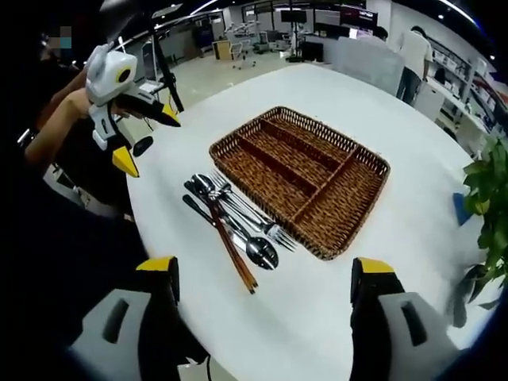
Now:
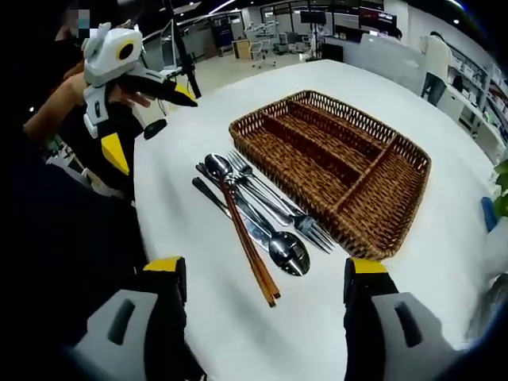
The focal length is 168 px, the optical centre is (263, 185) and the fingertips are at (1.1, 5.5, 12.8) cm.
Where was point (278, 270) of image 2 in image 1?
[255, 266]
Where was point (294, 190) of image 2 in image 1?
[263, 204]
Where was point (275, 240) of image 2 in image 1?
[251, 243]
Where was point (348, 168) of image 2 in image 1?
[307, 183]
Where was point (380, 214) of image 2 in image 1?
[337, 219]
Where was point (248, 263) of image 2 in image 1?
[231, 261]
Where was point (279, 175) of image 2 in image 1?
[250, 192]
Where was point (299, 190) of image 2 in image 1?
[266, 204]
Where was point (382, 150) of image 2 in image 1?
[341, 163]
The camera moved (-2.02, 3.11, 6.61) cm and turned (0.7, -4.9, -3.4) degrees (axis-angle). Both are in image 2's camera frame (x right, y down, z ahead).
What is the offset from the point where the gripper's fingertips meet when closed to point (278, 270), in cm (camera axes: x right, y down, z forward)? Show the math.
In image 1: (255, 266)
Lens distortion: too large to triangulate
Depth by eye: about 19.8 cm
Right of the camera: about 2.0 cm
Down from the camera: about 11.0 cm
Offset = (right, down, depth) - fingertips = (2.0, 11.0, 19.8) - (1.1, 5.5, 12.8) = (0.9, 5.5, 7.0) cm
Between the fingers? no
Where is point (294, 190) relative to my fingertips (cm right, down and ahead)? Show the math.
In image 1: (263, 204)
Lens distortion: small
Without the rotation = (263, 204) rotated by (-0.7, 4.9, 3.4) degrees = (276, 207)
Disparity in x = 276 - 294 = -18 px
Pixels from centre = 276 - 263 = 13 px
Depth = (focal length * move right - pixels from centre * move ahead) / disparity = (168 * (-2.02) - 13 * 6.61) / (-18) = (-339.36 - 85.93) / (-18) = -425.29 / (-18) = 23.6 cm
Right of the camera = (x - centre x) * depth / focal length = (294 - 263) * 23.6 / 168 = 4.4 cm
Down from the camera = (y - centre y) * depth / focal length = (190 - 185) * 23.6 / 168 = 0.7 cm
Offset = (right, down, depth) - fingertips = (4.4, 0.7, 23.6) - (1.1, 5.5, 12.8) = (3.3, -4.8, 10.8) cm
Between the fingers? no
